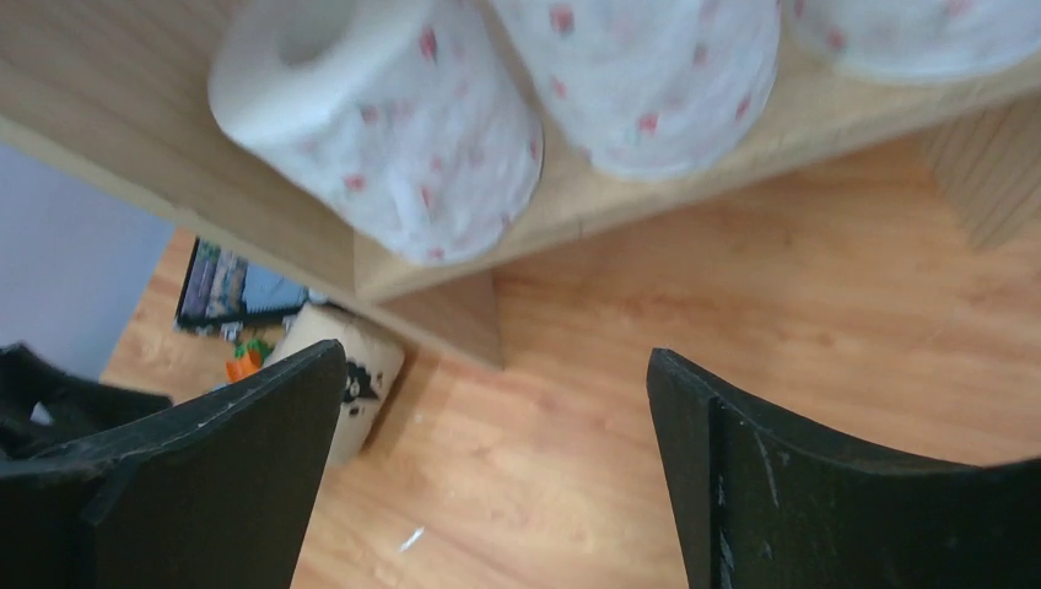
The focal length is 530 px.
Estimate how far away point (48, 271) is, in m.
0.693
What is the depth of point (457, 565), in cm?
44.3
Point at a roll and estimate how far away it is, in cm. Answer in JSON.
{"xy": [652, 70], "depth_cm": 18.9}
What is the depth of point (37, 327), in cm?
69.4
